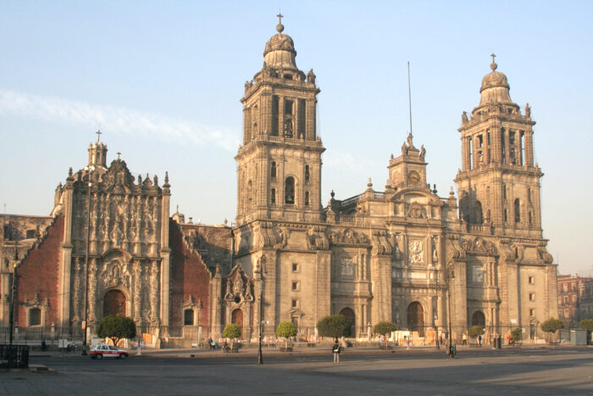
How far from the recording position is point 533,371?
1487 inches

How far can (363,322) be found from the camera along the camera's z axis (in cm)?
7962

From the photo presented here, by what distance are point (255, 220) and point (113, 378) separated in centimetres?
4497

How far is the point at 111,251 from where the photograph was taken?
234 feet

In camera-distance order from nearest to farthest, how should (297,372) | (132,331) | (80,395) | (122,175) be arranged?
(80,395) < (297,372) < (132,331) < (122,175)

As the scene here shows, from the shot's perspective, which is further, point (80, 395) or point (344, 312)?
point (344, 312)

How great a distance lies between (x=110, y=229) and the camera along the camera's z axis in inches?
2827

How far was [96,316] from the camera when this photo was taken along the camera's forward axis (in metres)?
69.7

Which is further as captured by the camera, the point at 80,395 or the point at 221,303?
the point at 221,303

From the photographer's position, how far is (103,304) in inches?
2795

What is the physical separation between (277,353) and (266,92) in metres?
29.2

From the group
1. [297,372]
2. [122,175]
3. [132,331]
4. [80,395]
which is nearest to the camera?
[80,395]

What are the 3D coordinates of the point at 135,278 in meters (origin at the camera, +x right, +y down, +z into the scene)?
(-14.76, 7.36, 71.94)

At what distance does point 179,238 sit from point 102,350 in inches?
936

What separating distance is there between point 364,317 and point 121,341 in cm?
2551

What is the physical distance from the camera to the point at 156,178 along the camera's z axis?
74.4 m

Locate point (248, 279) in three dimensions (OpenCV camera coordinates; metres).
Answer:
(-4.59, 7.80, 75.44)

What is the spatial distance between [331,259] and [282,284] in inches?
252

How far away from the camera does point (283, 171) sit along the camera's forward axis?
79.5m

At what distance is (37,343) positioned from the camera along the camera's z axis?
66562 millimetres

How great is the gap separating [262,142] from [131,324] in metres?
24.8

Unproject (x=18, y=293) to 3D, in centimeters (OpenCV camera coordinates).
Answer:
(-2385, 821, 6744)

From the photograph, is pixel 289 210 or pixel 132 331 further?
pixel 289 210
